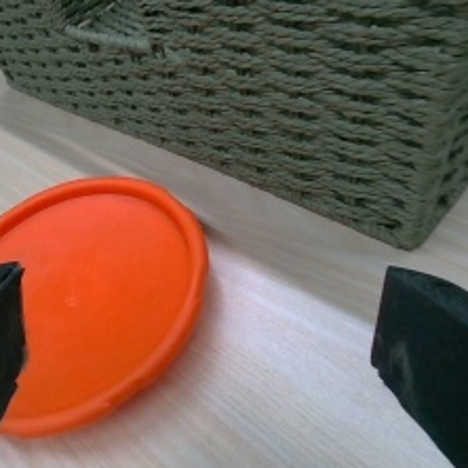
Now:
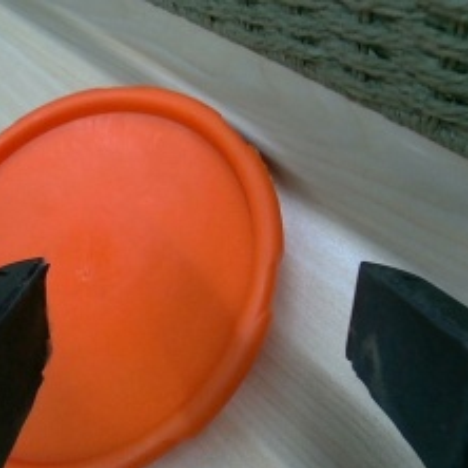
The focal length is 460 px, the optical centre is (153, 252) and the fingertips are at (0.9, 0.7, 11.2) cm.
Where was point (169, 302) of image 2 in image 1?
[133, 312]
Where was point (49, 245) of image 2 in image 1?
[44, 284]
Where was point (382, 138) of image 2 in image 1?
[273, 206]
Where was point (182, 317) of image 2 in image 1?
[142, 320]
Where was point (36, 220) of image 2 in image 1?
[35, 267]
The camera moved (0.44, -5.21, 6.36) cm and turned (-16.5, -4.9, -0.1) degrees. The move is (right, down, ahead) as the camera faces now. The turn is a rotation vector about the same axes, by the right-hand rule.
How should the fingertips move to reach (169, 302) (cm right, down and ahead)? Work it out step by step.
Same point in image 1: (133, 312)
Lens distortion: small
With the camera's turn undone = (133, 312) rotated by (16.5, 4.9, 0.1) degrees = (173, 178)
Parallax in y = 178 - 302 = -124 px
Pixels from centre = 178 - 252 = -74 px
Depth = (focal length · move down - pixels from centre · move ahead) / parallax = (460 · (-5.21) - (-74) · 6.36) / (-124) = (-2396.6 - (-470.64)) / (-124) = -1925.96 / (-124) = 15.5 cm
Right of the camera = (x - centre x) · depth / focal length = (169 - 153) · 15.5 / 460 = 0.5 cm
Down from the camera = (y - centre y) · depth / focal length = (302 - 252) · 15.5 / 460 = 1.7 cm
From the fingertips = (right, down, depth) - fingertips = (0.5, 1.7, 15.5) - (0.9, 0.7, 11.2) = (-0.4, 1.0, 4.3) cm
Would closing now pinch that exact spot? no
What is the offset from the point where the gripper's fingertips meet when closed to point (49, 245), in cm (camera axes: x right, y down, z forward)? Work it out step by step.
Same point in image 1: (44, 284)
Lens distortion: small
With the camera's turn undone = (44, 284) rotated by (16.5, 4.9, 0.1) degrees = (83, 150)
Parallax in y = 150 - 245 = -95 px
Pixels from centre = 150 - 252 = -102 px
Depth = (focal length · move down - pixels from centre · move ahead) / parallax = (460 · (-5.21) - (-102) · 6.36) / (-95) = (-2396.6 - (-648.72)) / (-95) = -1747.88 / (-95) = 18.4 cm
Right of the camera = (x - centre x) · depth / focal length = (49 - 153) · 18.4 / 460 = -4.2 cm
Down from the camera = (y - centre y) · depth / focal length = (245 - 252) · 18.4 / 460 = -0.3 cm
From the fingertips = (right, down, depth) - fingertips = (-4.2, -0.3, 18.4) - (0.9, 0.7, 11.2) = (-5.1, -1.0, 7.2) cm
Would closing now pinch that exact spot? no
